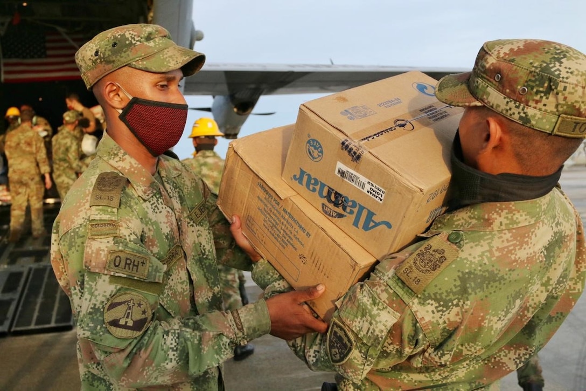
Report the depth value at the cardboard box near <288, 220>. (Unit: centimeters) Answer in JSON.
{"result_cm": 123}
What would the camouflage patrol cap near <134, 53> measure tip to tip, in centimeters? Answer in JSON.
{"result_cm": 24}
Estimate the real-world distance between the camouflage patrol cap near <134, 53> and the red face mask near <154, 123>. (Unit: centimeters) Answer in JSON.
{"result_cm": 14}
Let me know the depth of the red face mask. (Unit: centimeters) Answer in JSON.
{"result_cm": 128}
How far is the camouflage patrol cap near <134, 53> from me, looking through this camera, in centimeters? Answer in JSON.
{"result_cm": 123}
